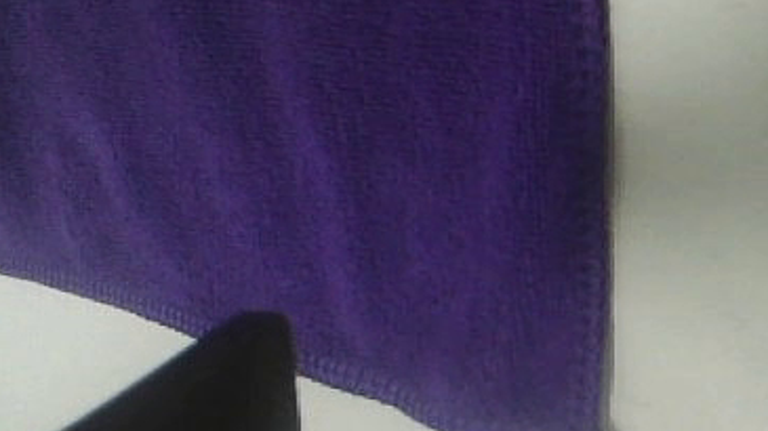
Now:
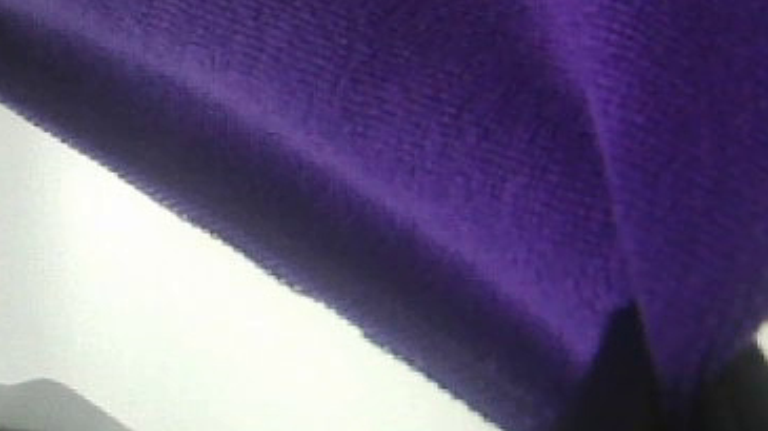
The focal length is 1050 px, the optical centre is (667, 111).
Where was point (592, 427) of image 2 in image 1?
on the gripper
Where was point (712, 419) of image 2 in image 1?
on the gripper
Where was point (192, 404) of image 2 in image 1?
out of view
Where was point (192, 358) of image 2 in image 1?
out of view
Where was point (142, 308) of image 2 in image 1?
out of view
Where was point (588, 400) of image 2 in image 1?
on the gripper
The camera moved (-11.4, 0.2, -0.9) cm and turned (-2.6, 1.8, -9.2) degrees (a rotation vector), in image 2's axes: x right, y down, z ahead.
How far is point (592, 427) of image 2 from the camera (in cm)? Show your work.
In image 1: it moves with the camera, so can't triangulate
Depth ≈ 8.9 cm
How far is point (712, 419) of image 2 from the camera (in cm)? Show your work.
In image 1: it moves with the camera, so can't triangulate
Depth ≈ 9.1 cm
